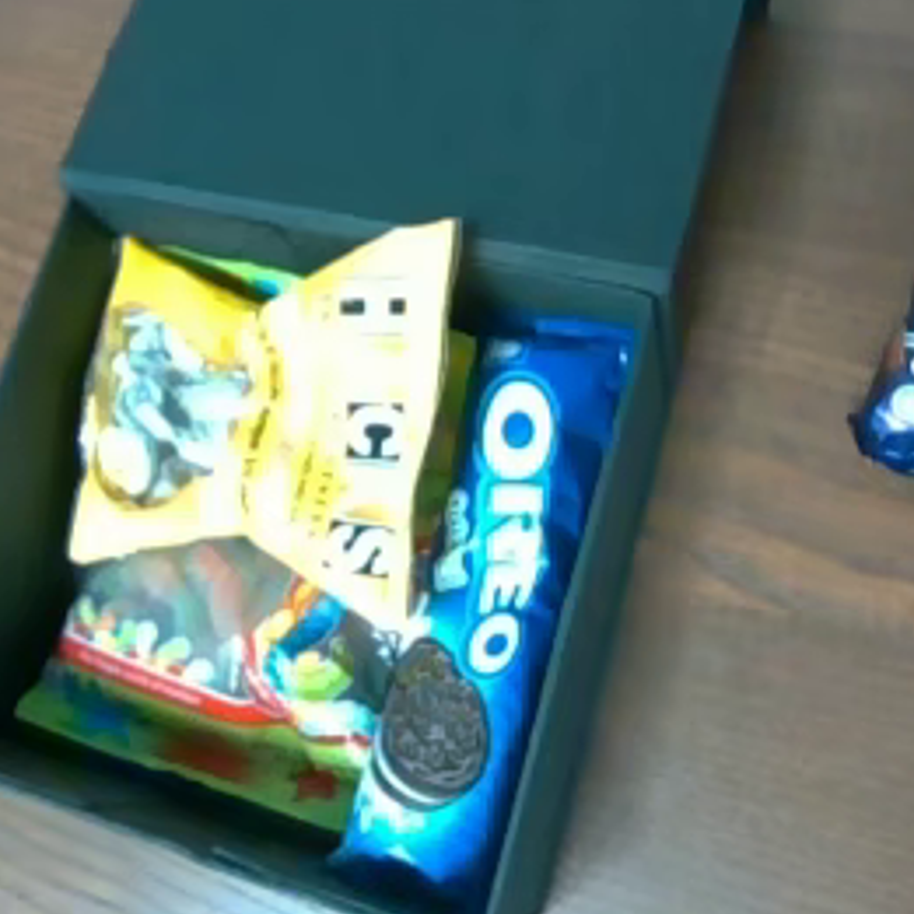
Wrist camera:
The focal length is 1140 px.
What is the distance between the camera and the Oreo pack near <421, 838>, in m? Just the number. 0.311
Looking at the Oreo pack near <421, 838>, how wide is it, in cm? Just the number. 3.8
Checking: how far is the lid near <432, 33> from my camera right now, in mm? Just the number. 352
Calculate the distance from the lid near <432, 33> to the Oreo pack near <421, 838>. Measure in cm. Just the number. 23.9
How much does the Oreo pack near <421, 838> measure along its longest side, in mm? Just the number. 169
